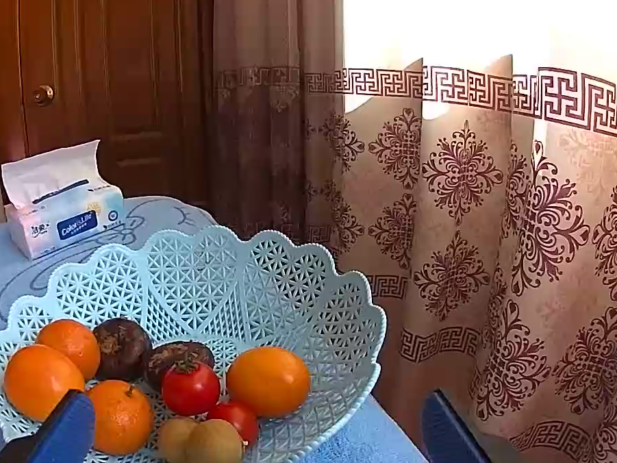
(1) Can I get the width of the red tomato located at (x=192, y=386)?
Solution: 28 millimetres
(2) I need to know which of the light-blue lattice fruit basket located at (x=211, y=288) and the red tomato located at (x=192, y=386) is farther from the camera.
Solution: The light-blue lattice fruit basket
